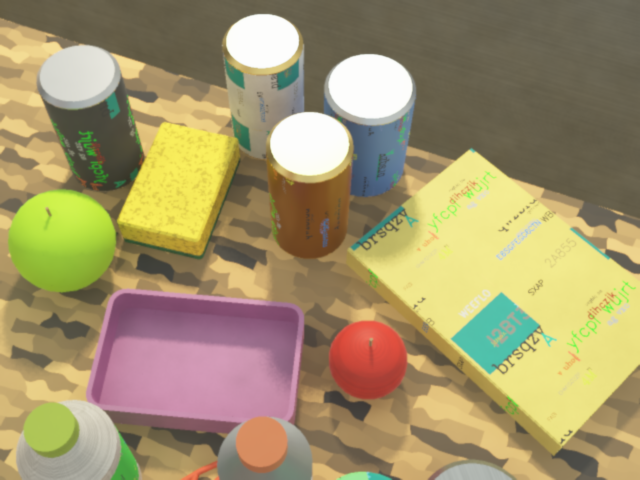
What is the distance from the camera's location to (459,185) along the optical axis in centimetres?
72.7

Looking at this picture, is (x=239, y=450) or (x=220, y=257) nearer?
(x=239, y=450)

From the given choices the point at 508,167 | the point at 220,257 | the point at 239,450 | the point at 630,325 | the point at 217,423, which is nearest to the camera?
the point at 239,450

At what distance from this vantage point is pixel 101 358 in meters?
0.64

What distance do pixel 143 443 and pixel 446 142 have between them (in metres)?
0.82

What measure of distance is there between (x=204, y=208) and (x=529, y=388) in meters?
0.30

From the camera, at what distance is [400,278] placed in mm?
679

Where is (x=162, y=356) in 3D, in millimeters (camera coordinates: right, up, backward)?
(-125, -93, -664)

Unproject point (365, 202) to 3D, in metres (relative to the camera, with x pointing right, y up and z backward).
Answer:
(0.041, 0.033, -0.745)

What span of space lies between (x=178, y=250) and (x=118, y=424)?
0.501ft

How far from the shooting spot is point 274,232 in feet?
2.32

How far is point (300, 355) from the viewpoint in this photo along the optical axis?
64.6 cm

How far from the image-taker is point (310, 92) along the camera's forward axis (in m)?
1.33

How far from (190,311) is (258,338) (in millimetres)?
61

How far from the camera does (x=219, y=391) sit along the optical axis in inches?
25.58

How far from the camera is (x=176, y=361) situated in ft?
2.17

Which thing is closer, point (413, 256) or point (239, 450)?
point (239, 450)

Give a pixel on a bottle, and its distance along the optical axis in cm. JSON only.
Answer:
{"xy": [265, 452], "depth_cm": 48.3}
